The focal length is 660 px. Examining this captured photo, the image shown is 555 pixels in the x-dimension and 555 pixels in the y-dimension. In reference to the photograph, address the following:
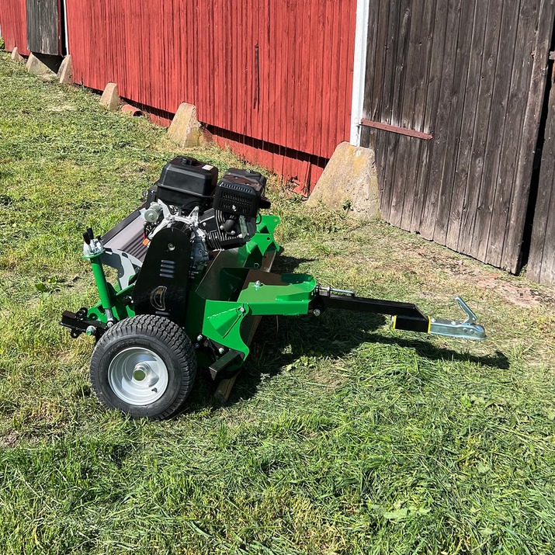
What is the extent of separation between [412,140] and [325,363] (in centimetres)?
340

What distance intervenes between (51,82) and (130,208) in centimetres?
1029

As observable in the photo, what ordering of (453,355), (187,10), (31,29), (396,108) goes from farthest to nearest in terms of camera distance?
(31,29)
(187,10)
(396,108)
(453,355)

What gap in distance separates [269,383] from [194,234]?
101cm

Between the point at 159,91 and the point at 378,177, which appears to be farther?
the point at 159,91

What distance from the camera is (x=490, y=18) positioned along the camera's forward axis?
5.79m

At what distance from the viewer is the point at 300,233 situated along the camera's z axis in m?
6.93

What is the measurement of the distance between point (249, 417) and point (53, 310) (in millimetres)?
2060

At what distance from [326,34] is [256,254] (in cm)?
388

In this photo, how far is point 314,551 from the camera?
2805 mm

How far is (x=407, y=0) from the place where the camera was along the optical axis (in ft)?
21.7

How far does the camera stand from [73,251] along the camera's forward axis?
6.22m

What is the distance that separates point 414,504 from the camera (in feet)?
9.80

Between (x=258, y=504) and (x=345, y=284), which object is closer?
(x=258, y=504)

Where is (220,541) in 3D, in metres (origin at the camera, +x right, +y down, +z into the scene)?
(-0.24, 1.14, 2.83)

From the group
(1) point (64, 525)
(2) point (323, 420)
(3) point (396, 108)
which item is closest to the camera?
(1) point (64, 525)

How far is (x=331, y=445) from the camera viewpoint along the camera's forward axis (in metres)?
3.41

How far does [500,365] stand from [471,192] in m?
2.43

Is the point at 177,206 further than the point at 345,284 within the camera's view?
No

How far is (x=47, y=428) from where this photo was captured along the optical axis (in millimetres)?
3602

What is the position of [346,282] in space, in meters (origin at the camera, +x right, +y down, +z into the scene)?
(0.58, 0.05, 5.55)

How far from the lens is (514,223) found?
5.82m

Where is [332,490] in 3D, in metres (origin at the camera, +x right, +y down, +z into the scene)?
(0.26, 1.01, 3.10)
